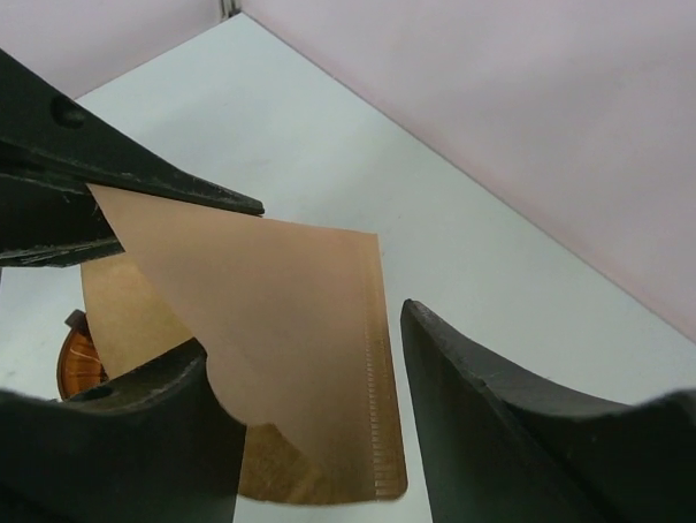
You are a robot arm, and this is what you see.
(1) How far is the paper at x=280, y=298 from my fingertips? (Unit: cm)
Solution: 1.8 cm.
